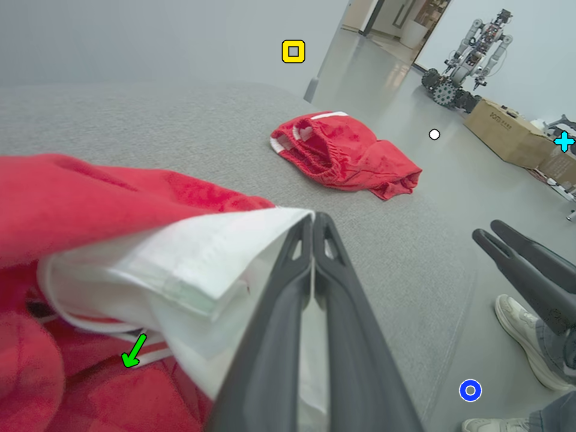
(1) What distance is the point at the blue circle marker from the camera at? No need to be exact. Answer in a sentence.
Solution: From where the picture was taken, the point at the blue circle marker is about 62 centimetres away.
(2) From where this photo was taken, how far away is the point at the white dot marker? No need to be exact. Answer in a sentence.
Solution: The point at the white dot marker appears at a camera distance of 202 centimetres.
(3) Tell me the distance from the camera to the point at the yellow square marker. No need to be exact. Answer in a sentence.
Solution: Relative to the camera, the point at the yellow square marker sits at a depth of 86 centimetres.
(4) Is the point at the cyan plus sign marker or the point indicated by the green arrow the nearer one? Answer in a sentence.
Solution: Looking at the point at the cyan plus sign marker and the point indicated by the green arrow, what sits nearer the lens is the point indicated by the green arrow.
